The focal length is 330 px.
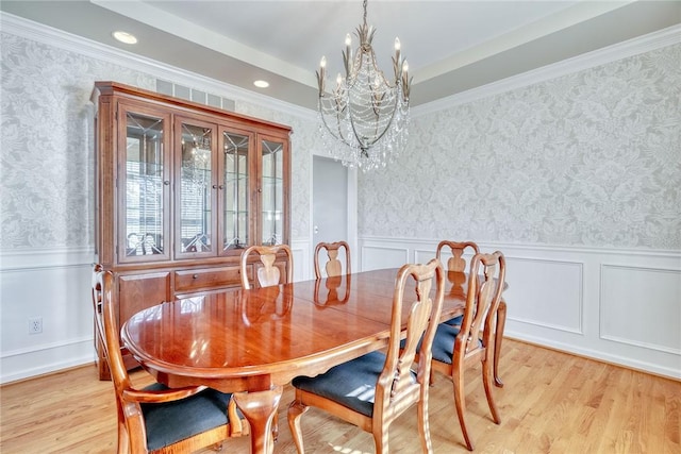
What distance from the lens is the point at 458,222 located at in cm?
374

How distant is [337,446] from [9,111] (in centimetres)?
309

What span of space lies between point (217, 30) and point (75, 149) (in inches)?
58.0

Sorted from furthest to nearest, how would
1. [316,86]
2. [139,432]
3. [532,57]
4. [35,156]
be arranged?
[316,86]
[532,57]
[35,156]
[139,432]

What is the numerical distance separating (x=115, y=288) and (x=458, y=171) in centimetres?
343

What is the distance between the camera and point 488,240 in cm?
349

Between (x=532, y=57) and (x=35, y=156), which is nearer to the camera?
(x=35, y=156)

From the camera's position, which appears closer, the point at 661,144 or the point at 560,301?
the point at 661,144

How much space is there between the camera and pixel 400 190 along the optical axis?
14.2 feet

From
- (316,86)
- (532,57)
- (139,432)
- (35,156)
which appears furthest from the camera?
(316,86)

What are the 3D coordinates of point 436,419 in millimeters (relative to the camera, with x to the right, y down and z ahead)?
(568, 1136, 1929)

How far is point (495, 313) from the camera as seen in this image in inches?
74.4

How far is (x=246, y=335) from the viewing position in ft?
4.03

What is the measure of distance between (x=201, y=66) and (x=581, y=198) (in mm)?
3614

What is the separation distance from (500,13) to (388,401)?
2824 millimetres

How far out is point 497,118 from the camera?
11.2 ft

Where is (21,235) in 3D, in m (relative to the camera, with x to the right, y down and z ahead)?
(-2.28, 0.06, 2.34)

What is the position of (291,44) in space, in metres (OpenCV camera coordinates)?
(-0.44, -1.63, 2.91)

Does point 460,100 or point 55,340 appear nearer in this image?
point 55,340

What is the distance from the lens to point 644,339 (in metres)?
2.59

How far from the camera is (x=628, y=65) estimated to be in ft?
8.76

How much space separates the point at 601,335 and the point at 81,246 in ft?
14.2

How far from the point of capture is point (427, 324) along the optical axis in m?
1.39
